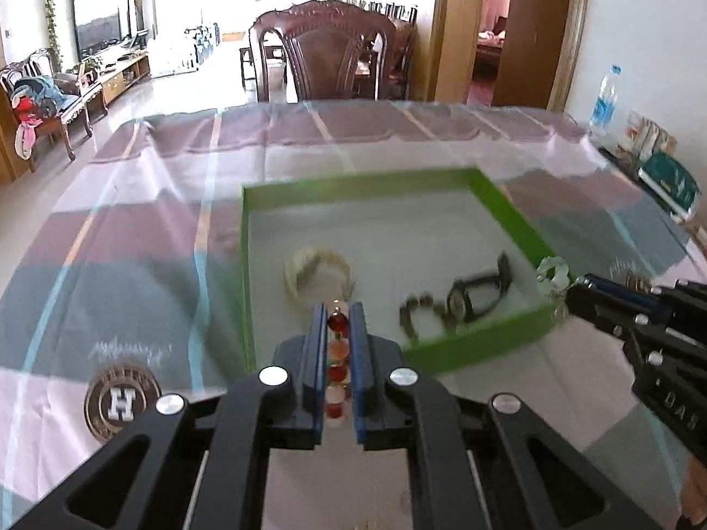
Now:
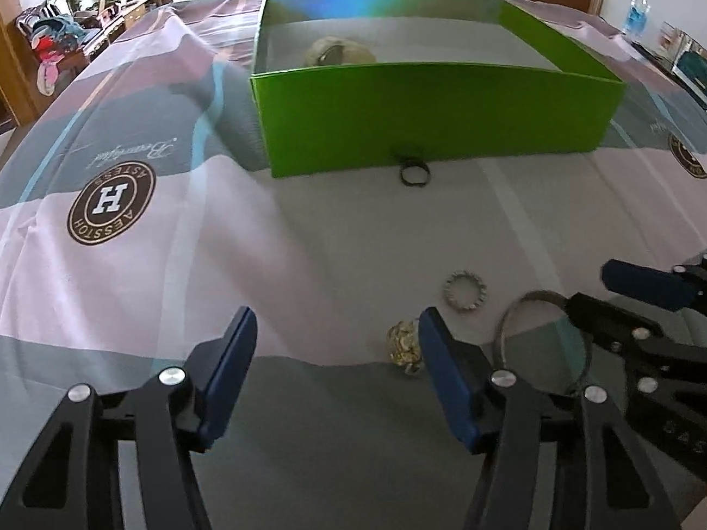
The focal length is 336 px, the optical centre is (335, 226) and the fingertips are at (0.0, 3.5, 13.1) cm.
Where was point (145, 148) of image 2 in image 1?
[143, 350]
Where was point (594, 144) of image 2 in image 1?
[546, 334]
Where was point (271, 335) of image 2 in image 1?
out of view
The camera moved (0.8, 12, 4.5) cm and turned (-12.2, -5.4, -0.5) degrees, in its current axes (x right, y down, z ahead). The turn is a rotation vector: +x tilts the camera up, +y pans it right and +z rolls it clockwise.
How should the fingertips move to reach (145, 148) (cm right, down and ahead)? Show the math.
In image 1: (143, 350)
Lens distortion: too large to triangulate
Depth: about 24.1 cm
Right of the camera: about -15.9 cm
Down from the camera: about -6.5 cm
From the fingertips = (right, down, depth) - fingertips = (-15.9, -6.5, 24.1) - (0.0, 3.5, 13.1) = (-15.9, -10.0, 11.0) cm
Is that point where the fingertips would close? no
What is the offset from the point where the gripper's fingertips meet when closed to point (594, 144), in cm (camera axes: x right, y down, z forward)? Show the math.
In image 1: (546, 334)
Lens distortion: too large to triangulate
Depth: about 21.8 cm
Right of the camera: about 22.2 cm
Down from the camera: about -7.1 cm
From the fingertips = (right, down, depth) - fingertips = (22.2, -7.1, 21.8) - (0.0, 3.5, 13.1) = (22.2, -10.6, 8.7) cm
Is that point where the fingertips would close? no
